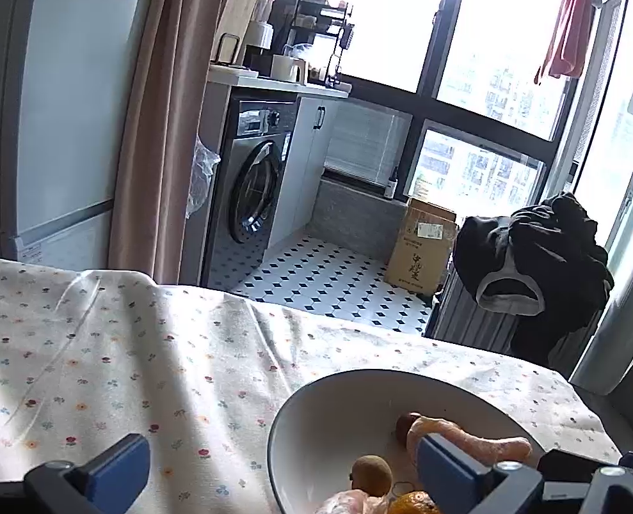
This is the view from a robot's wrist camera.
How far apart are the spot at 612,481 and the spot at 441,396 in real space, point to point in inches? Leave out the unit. 10.8
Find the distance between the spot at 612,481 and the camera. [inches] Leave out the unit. 2.9
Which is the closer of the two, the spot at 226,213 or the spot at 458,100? spot at 226,213
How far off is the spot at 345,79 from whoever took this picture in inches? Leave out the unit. 106.0
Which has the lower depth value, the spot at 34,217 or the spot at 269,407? spot at 269,407
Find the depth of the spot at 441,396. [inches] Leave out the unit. 13.3
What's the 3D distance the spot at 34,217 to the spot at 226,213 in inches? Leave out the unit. 36.0
